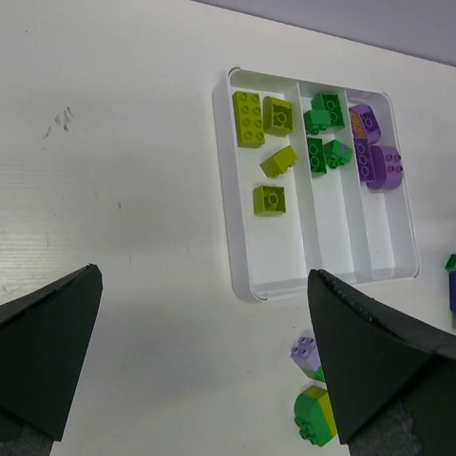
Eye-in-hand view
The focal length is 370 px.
If someone named the wrong side of the green brick seen at column 248, row 106 for the purple plastic brick seen at column 385, row 156 from the camera's view, which side would the error say: right or left? Answer: left
If I drag the green brick seen at column 248, row 106 straight away from the purple plastic brick seen at column 385, row 156, which way does it move in the image, left or right? Answer: left
